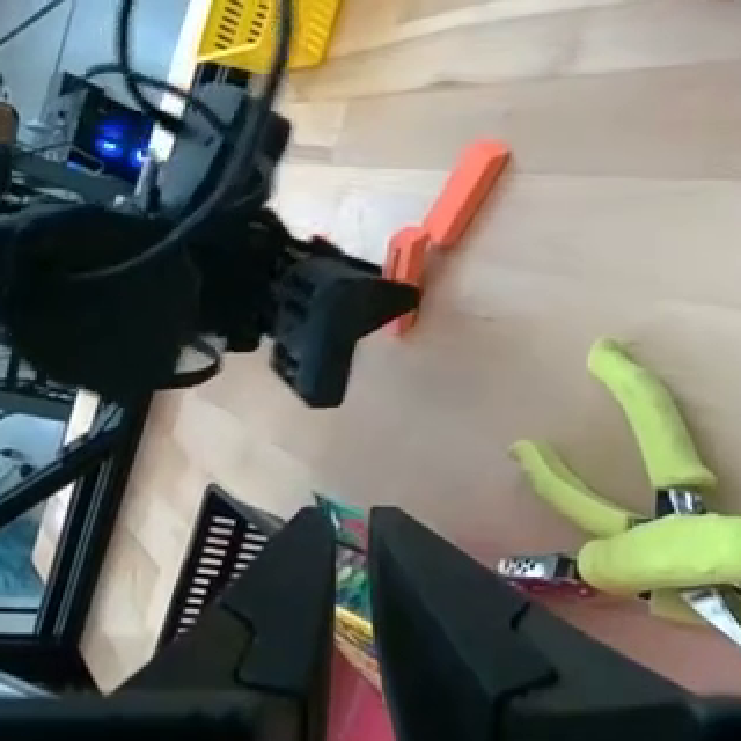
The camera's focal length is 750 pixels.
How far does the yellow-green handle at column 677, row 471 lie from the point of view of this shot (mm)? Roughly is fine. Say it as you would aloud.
Two hundred sixty-one millimetres
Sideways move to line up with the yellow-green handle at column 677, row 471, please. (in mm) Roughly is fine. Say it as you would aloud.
Right: one hundred twenty-six millimetres
